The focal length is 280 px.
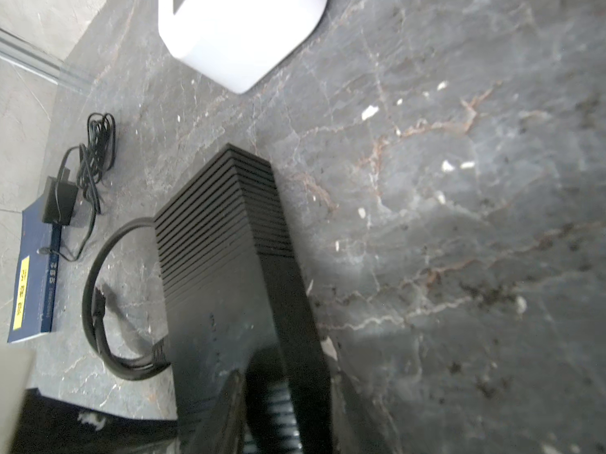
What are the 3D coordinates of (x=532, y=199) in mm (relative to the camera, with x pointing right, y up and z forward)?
(64, 7, 79)

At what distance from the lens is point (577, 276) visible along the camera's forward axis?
7.2 cm

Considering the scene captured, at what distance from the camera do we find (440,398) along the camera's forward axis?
85mm

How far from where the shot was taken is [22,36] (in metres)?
0.49

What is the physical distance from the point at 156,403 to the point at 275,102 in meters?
0.18

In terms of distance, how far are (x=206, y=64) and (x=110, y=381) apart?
225mm

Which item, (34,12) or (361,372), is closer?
(361,372)

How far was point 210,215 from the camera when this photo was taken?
11.8cm

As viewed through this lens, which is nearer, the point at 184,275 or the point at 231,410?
the point at 231,410

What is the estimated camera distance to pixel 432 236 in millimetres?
92

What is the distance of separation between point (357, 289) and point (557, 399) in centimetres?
5.7

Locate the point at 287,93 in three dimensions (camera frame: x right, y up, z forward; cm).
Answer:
(-0.8, 6.4, 14.0)

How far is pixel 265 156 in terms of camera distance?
14.3 cm

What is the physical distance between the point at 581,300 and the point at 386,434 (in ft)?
0.22

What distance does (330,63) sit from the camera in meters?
0.13

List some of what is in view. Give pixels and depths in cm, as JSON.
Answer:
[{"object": "switch", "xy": [228, 258], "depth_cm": 10.8}]

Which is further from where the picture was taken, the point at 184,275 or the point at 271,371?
the point at 184,275

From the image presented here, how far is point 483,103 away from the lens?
90mm
